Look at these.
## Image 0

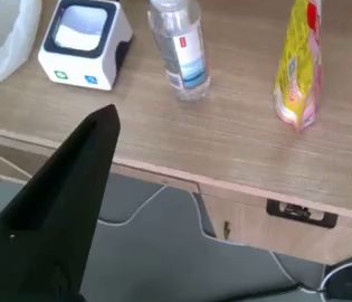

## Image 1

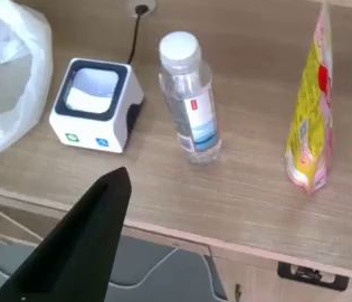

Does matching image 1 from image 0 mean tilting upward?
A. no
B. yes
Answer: B
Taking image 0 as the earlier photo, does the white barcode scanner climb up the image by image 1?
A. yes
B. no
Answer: B
